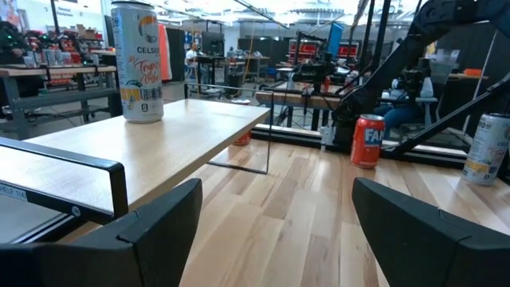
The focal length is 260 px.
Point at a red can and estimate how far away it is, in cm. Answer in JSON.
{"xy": [369, 131], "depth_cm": 61.2}
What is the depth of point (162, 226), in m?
0.071
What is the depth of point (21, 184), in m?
0.190
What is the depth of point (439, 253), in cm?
6.3
